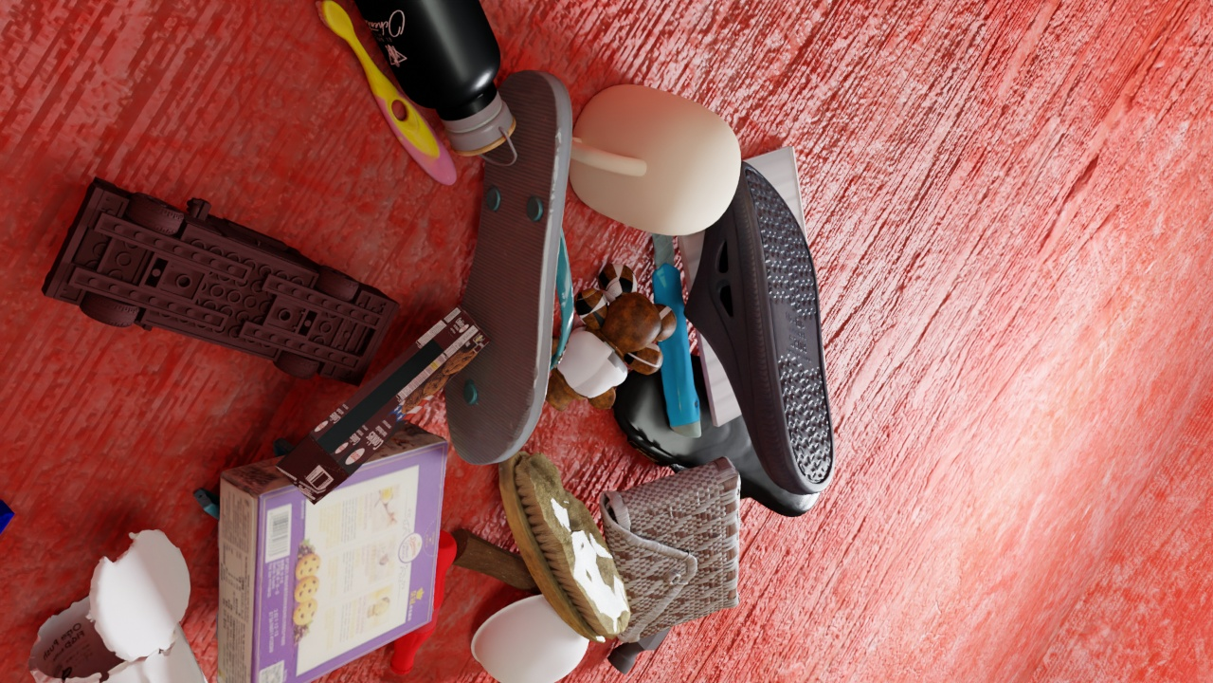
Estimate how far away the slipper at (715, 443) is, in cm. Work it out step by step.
Edge pixels: (659, 372), (787, 516)
Actual size parallel to the image plane: about 17.9 cm
Size in the image = sqrt((787 - 659)^2 + (516 - 372)^2) = 193 px
Focal length: about 870 px
Depth = focal length * actual size / size in the image = 870 * 17.9 / 193 = 80.7 cm
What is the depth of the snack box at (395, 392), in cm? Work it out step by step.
Edge pixels: (295, 485), (476, 324)
Actual size parallel to the image plane: about 14.8 cm
Size in the image = sqrt((476 - 295)^2 + (485 - 324)^2) = 242 px
Depth = focal length * actual size / size in the image = 870 * 14.8 / 242 = 53.2 cm
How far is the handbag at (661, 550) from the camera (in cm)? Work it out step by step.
Edge pixels: (727, 459), (621, 642)
Actual size parallel to the image plane: about 18.9 cm
Size in the image = sqrt((727 - 621)^2 + (642 - 459)^2) = 211 px
Depth = focal length * actual size / size in the image = 870 * 18.9 / 211 = 77.9 cm
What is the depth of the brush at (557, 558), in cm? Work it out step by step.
Edge pixels: (518, 452), (611, 638)
Actual size parallel to the image plane: about 16.9 cm
Size in the image = sqrt((611 - 518)^2 + (638 - 452)^2) = 208 px
Depth = focal length * actual size / size in the image = 870 * 16.9 / 208 = 70.7 cm
